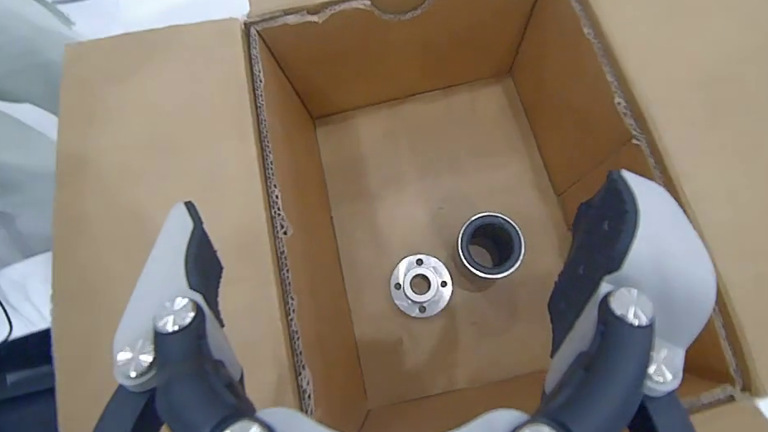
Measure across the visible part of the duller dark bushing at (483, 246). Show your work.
Real size ≈ 5.1 cm
Opposite edges: (457, 246), (524, 246)
Apparent size = 524 − 457 = 67 px
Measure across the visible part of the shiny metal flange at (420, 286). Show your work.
Real size ≈ 5.8 cm
Opposite edges: (390, 286), (452, 286)
Apparent size = 452 − 390 = 62 px
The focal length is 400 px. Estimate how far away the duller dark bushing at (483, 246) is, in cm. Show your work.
Distance = focal length × real size / apparent size = 400 × 5.1 / 67 = 30.4 cm
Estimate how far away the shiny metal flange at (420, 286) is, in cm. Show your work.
Distance = focal length × real size / apparent size = 400 × 5.8 / 62 = 37.4 cm
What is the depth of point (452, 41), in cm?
34.2
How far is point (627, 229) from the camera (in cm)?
8.3
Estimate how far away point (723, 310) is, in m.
0.20
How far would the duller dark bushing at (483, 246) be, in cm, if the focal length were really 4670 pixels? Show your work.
Distance = focal length × real size / apparent size = 4670 × 5.1 / 67 = 355.5 cm
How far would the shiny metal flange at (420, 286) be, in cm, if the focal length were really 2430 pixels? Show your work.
Distance = focal length × real size / apparent size = 2430 × 5.8 / 62 = 227.3 cm
